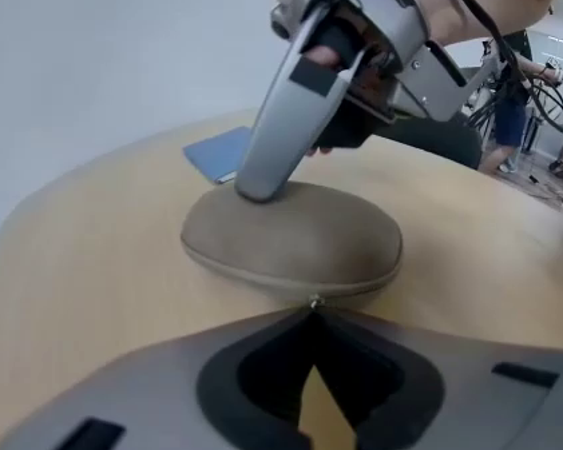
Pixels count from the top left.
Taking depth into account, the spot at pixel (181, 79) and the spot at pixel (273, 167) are 756 mm apart.
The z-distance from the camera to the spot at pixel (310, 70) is 73 mm.
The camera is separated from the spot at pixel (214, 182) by 284 mm.
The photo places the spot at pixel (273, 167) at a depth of 97 mm.
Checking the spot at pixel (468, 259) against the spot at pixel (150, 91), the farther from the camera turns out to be the spot at pixel (150, 91).
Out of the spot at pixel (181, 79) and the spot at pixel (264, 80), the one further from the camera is the spot at pixel (264, 80).
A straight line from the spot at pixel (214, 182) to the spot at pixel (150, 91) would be 579 mm long.
